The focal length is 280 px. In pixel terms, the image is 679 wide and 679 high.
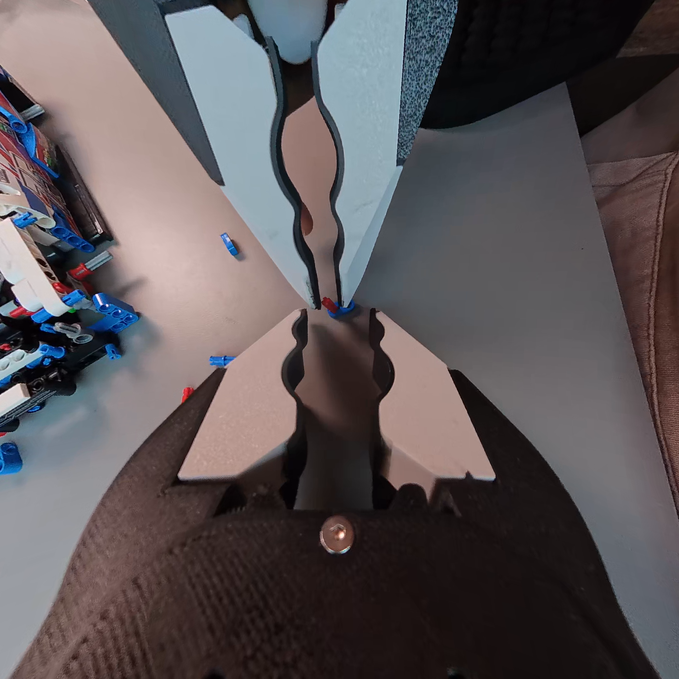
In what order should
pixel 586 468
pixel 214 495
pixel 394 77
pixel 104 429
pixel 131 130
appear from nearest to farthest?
pixel 214 495
pixel 394 77
pixel 586 468
pixel 104 429
pixel 131 130

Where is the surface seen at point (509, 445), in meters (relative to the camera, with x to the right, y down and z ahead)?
(0.042, 0.026, 0.070)

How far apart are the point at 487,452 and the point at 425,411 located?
1.7cm

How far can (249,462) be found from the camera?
0.07 m

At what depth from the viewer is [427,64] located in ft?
0.27

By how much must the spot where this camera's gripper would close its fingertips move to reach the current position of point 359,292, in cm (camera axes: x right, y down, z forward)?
(1.1, -1.2, 0.9)

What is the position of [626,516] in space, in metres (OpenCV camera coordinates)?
(0.121, 0.075, 0.120)

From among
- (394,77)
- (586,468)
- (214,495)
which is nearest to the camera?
(214,495)

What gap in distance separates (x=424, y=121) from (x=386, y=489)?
223mm

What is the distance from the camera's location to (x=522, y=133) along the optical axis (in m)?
0.18

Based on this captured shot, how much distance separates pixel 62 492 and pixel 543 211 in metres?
0.30

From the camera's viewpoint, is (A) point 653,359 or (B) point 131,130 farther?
(B) point 131,130

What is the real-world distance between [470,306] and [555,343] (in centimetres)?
4.5

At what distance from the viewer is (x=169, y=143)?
0.682 ft

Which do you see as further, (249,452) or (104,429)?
(104,429)

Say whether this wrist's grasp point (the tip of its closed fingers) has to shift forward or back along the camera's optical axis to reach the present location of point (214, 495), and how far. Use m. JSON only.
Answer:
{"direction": "back", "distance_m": 0.093}

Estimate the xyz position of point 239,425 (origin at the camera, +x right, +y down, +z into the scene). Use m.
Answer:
(-0.026, 0.023, 0.075)

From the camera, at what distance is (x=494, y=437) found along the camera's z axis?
0.07m

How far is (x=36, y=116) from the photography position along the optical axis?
0.21 m

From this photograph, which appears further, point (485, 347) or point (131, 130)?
point (131, 130)

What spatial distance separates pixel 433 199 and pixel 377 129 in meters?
0.10

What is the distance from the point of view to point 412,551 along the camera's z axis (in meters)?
0.05

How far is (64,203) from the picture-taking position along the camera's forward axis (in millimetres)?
183

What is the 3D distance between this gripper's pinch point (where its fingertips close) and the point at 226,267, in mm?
78

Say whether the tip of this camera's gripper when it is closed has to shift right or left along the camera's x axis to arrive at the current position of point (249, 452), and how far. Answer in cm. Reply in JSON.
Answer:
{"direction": "left", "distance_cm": 2.1}

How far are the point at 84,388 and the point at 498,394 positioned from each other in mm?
220

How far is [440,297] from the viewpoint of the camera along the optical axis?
157 millimetres
